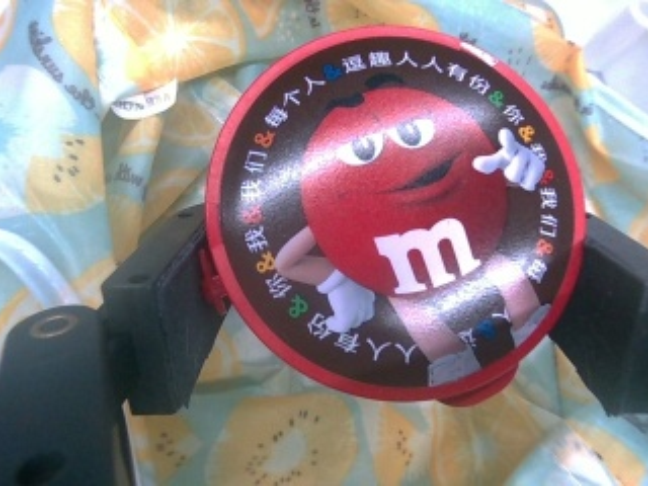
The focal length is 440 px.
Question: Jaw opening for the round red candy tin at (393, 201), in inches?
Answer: That'd be about 2.4 inches.

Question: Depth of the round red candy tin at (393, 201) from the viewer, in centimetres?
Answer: 6.9 centimetres, roughly.

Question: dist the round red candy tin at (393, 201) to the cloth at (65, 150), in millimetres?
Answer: Just about 93 millimetres.

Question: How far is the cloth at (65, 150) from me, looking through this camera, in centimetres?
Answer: The camera is 11.2 centimetres from the cloth at (65, 150).

